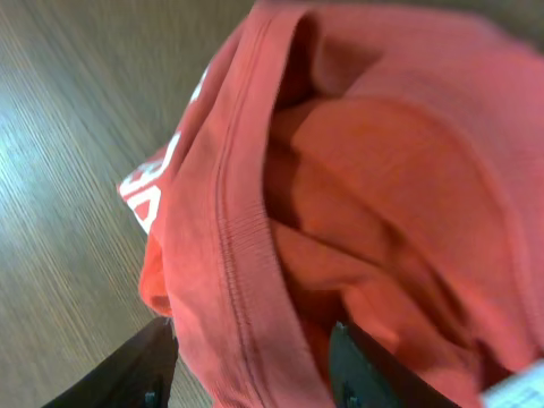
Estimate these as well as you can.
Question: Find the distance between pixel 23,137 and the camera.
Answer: approximately 21.7 centimeters

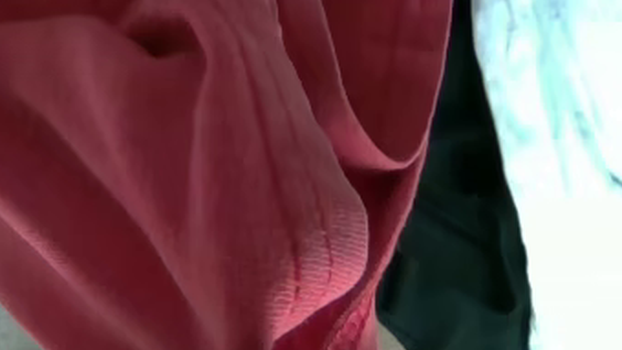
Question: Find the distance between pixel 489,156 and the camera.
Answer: approximately 24.5 centimeters

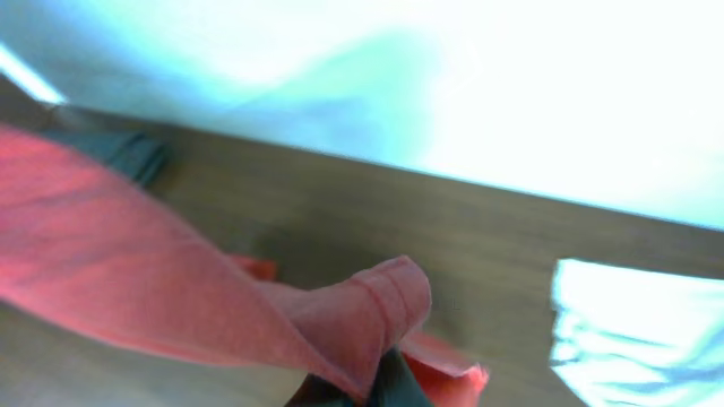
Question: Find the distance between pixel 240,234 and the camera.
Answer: approximately 58.0 centimeters

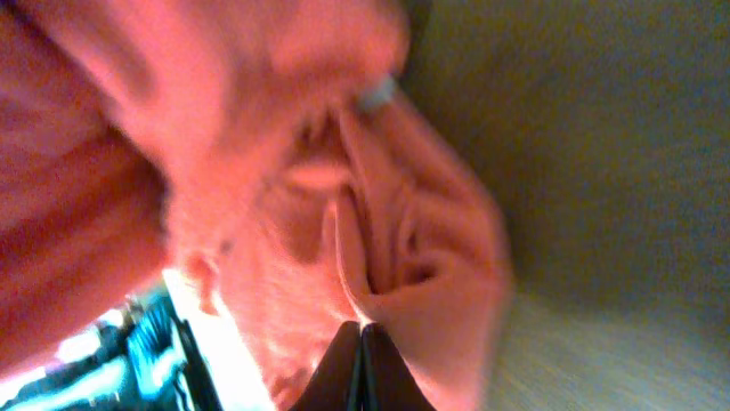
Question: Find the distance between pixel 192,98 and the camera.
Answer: approximately 15.6 centimeters

